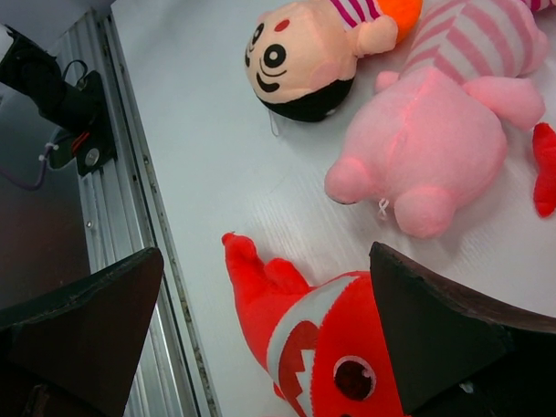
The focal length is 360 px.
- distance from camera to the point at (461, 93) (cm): 24.9
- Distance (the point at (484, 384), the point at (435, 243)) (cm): 23.7
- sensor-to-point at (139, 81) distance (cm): 54.6
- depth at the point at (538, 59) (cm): 26.7
